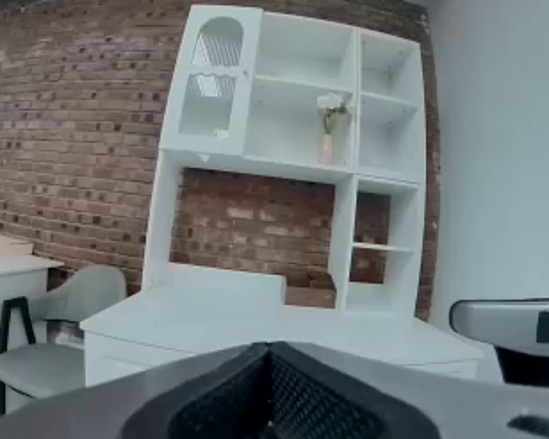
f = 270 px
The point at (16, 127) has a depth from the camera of one hundred thirteen centimetres.
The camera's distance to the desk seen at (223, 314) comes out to seventy-four centimetres.
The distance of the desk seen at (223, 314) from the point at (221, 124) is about sixty-two centimetres.
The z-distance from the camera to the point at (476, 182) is one hundred six centimetres.
